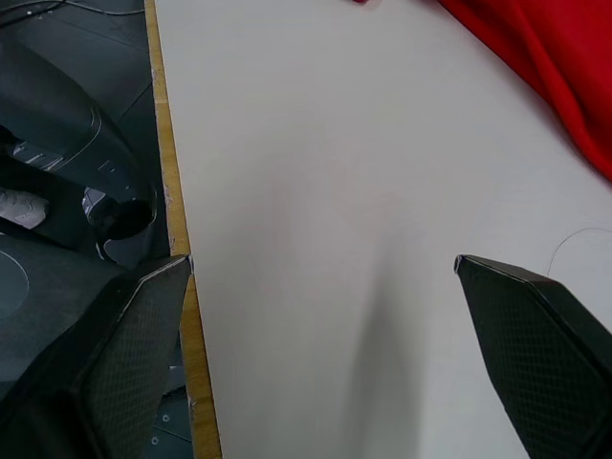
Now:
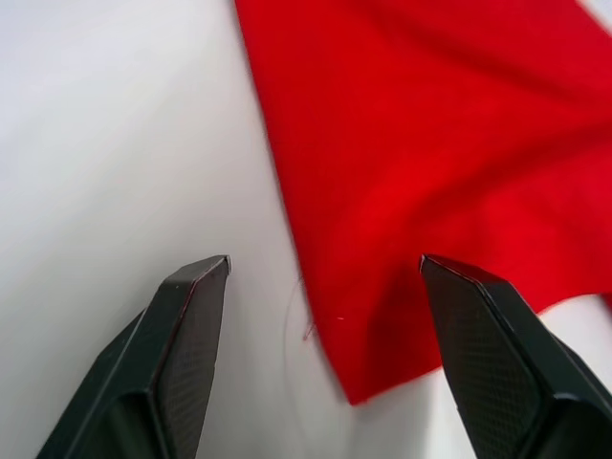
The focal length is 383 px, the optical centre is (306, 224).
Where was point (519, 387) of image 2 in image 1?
on the gripper
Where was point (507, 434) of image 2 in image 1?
on the gripper
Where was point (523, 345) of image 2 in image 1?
on the gripper
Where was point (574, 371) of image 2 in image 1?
on the gripper
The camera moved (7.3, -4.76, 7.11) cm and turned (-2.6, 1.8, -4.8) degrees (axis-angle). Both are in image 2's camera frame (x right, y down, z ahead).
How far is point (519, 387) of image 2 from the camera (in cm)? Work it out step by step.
Same point in image 1: it moves with the camera, so can't triangulate
Depth ≈ 5.9 cm
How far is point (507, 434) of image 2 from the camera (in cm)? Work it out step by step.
Same point in image 1: it moves with the camera, so can't triangulate
Depth ≈ 6.2 cm
